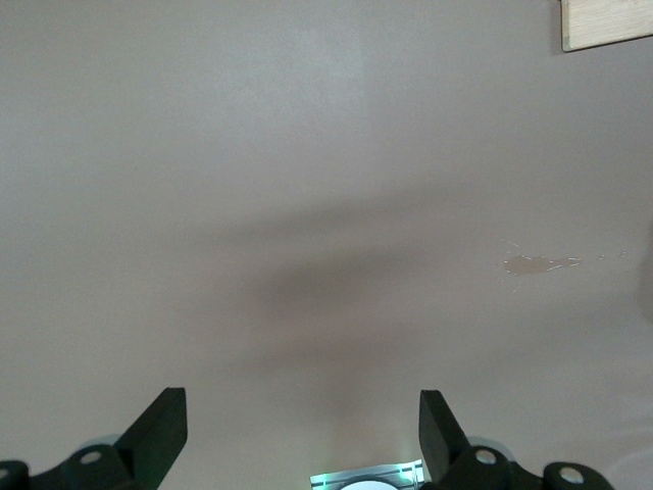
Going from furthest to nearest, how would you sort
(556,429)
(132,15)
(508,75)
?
(556,429), (508,75), (132,15)

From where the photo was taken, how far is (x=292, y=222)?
54.6 centimetres

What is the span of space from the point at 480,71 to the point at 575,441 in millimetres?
628

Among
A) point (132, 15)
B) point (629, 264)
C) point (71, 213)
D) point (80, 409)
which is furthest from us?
point (80, 409)

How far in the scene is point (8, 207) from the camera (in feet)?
1.73

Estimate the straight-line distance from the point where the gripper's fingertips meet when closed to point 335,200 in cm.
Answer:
39.7

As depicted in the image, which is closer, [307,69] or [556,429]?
[307,69]

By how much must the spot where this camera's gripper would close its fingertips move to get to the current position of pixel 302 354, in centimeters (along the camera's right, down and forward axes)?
(-3.1, 10.0, 44.4)

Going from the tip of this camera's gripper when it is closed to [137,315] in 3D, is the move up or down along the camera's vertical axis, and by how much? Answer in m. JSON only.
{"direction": "down", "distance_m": 0.036}

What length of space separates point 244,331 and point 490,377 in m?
0.40

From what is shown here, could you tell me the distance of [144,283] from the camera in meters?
0.57

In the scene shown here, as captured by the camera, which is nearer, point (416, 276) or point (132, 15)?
point (132, 15)

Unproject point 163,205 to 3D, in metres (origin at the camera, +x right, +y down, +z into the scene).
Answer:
(-0.225, -0.059, 0.534)

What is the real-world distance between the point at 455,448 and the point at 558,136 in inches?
20.98

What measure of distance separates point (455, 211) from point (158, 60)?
0.43 meters

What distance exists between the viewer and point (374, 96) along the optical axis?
1.645ft

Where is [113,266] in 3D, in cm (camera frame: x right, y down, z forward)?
(-30.6, 2.5, 55.7)

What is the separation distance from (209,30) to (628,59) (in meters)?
0.52

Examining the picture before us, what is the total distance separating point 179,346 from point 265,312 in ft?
0.47

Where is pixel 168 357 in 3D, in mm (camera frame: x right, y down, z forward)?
(-246, 166, 602)

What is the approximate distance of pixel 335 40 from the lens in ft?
1.58

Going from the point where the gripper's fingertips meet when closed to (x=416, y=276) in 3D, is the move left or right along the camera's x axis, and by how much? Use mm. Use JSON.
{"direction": "right", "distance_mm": 137}

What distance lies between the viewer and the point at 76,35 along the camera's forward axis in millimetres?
470

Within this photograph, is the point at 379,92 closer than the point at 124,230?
Yes

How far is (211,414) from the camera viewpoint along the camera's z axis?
636 mm

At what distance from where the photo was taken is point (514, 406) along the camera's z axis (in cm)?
64.9

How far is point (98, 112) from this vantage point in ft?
1.63
